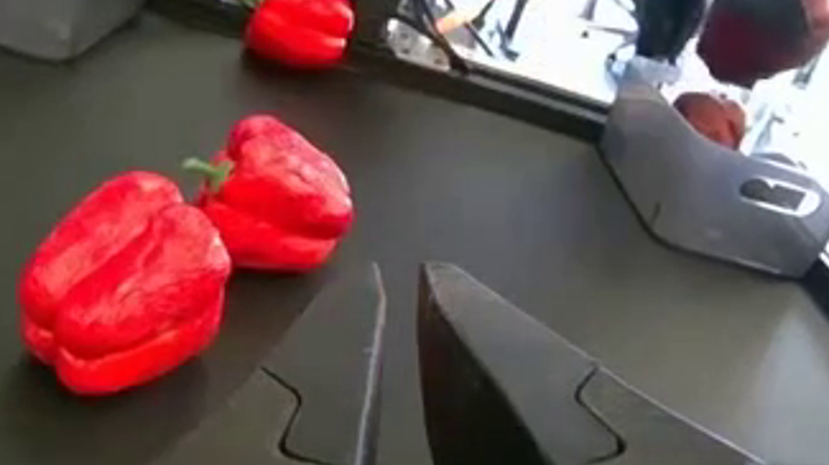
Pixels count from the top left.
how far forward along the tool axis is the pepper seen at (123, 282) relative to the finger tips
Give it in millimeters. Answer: Roughly 169 mm ahead of the tips.
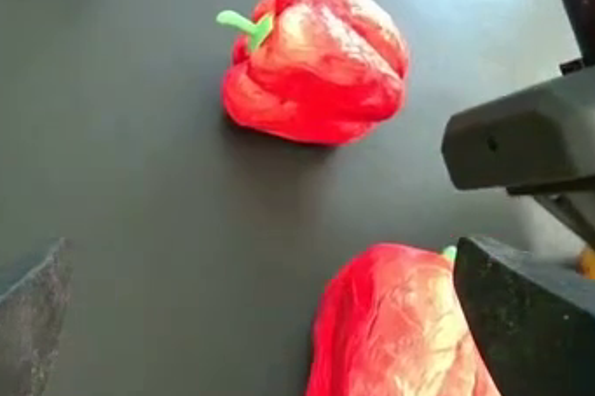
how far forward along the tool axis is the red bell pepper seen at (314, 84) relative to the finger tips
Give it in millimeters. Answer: Roughly 136 mm ahead of the tips.
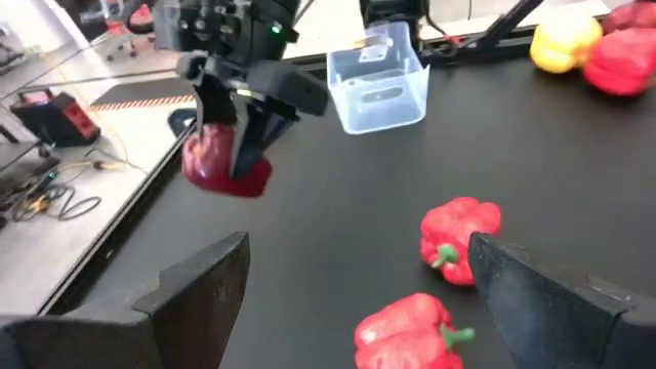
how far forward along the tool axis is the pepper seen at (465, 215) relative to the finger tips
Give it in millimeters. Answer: Roughly 162 mm ahead of the tips.
